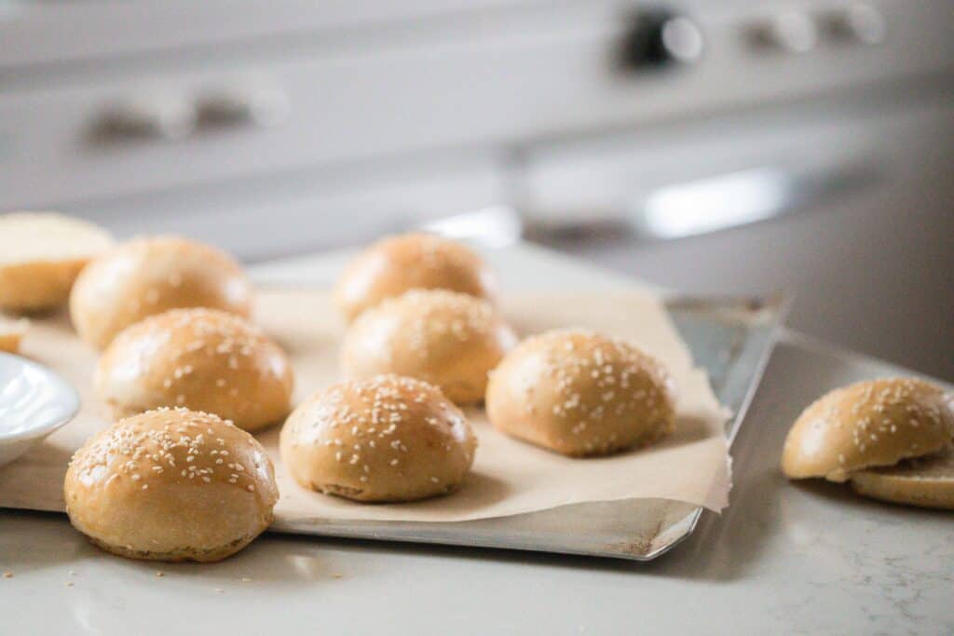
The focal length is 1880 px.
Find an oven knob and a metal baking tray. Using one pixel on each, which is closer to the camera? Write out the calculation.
Oven knob: at (660, 40), depth: about 166.6 cm
Metal baking tray: at (612, 521), depth: about 90.7 cm
Depths: 90.7 < 166.6
Closer to the camera: metal baking tray
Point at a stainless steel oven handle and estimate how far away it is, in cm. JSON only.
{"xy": [713, 202], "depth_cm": 172.3}
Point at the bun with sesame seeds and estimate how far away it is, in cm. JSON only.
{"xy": [171, 487], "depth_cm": 88.5}
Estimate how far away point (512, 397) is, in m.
1.00
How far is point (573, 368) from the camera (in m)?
1.00
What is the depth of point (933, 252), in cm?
186.4
